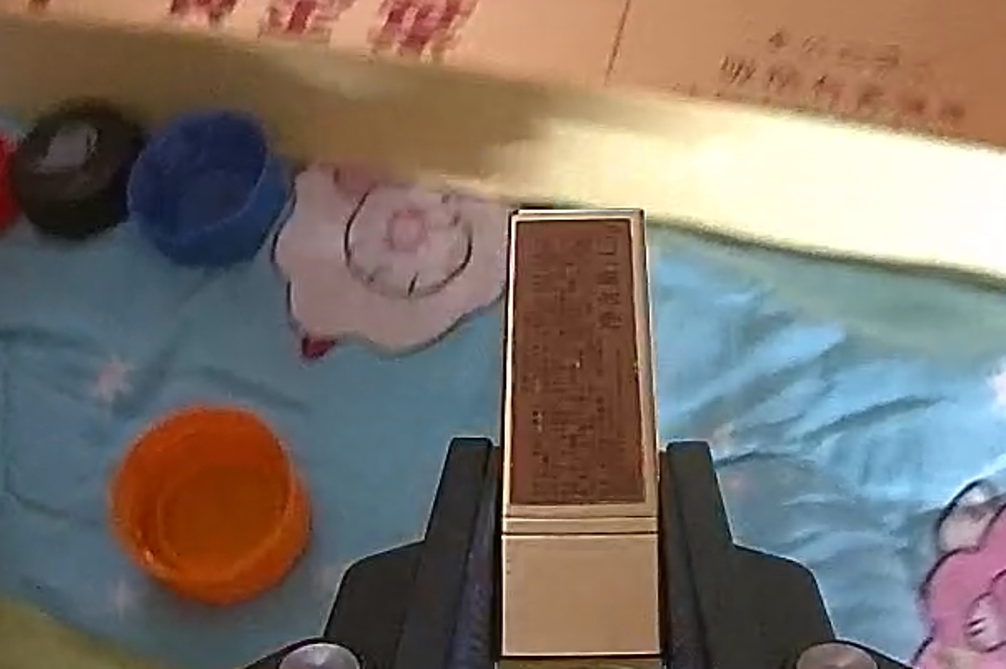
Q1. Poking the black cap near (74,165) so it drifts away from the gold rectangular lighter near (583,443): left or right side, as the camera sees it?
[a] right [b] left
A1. a

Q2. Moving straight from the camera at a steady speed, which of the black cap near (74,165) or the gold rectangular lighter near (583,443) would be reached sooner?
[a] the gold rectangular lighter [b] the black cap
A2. a

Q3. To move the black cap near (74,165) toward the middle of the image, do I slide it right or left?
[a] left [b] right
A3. b

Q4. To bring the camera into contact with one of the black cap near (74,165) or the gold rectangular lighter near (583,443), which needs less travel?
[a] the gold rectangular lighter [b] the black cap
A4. a

